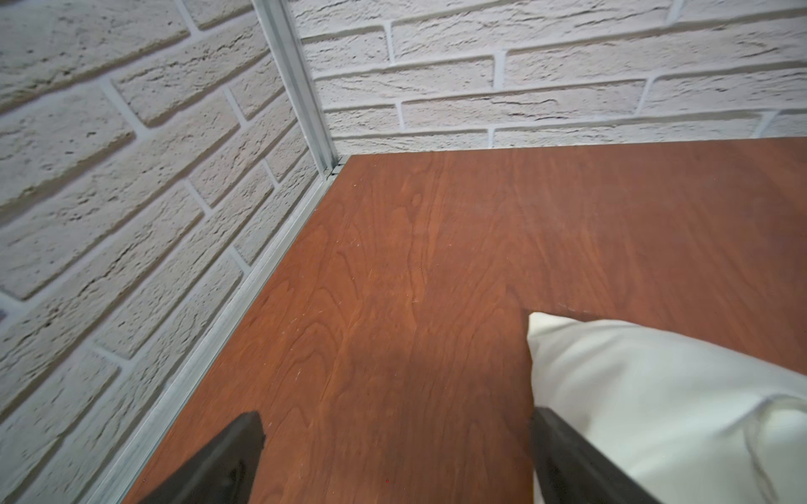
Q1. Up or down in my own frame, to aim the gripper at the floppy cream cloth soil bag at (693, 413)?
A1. Move the gripper down.

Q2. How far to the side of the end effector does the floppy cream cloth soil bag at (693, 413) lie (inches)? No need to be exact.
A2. It's 5 in right.

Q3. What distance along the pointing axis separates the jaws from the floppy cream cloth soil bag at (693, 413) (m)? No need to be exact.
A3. Around 0.02 m forward.

